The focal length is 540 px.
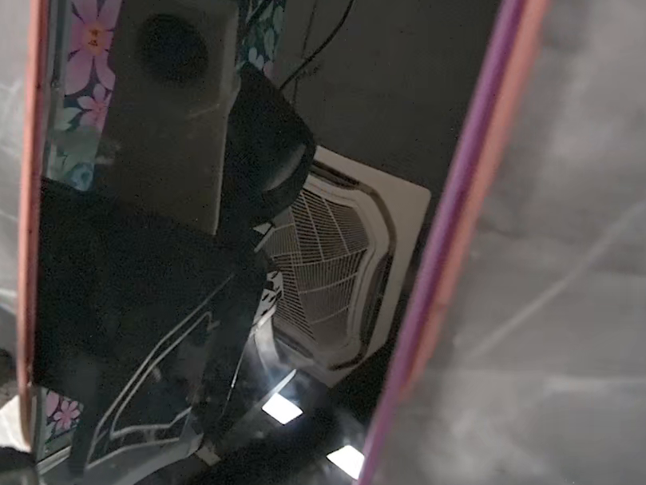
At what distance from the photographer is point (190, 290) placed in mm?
89

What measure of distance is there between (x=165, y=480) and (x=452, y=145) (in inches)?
3.15

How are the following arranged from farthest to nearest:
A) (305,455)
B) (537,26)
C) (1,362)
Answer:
(1,362) → (305,455) → (537,26)

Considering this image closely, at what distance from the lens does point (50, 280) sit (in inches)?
3.59

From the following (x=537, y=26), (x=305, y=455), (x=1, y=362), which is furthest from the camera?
(x=1, y=362)

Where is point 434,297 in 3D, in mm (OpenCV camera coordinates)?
(15, 8, 82)

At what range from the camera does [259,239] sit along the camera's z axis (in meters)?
0.086

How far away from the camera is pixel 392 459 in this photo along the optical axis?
9.3 centimetres

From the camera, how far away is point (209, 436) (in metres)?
0.098

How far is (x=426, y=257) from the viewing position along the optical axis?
0.264ft

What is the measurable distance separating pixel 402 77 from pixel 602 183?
28 mm

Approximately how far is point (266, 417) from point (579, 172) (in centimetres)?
5.9

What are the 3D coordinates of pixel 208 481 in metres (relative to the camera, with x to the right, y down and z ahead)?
(-0.023, 0.045, 0.102)

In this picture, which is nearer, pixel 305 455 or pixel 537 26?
pixel 537 26

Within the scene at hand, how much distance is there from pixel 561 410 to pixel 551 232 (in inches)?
0.96

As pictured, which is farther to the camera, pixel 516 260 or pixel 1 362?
pixel 1 362

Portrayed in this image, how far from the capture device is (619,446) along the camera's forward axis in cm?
8.2

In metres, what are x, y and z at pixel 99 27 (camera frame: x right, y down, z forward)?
(-0.035, -0.031, 0.080)

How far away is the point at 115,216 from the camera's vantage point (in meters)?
0.087

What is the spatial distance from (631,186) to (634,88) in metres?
0.011

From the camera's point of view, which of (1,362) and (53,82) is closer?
(53,82)

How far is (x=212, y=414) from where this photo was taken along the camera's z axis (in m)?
0.097

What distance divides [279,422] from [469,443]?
0.031 metres
